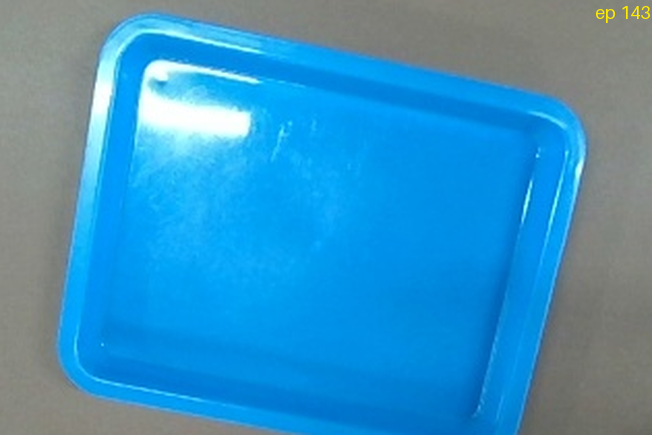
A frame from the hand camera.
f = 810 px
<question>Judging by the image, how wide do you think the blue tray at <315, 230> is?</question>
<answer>335 millimetres.</answer>
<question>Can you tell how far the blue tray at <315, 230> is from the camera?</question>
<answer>577 millimetres.</answer>
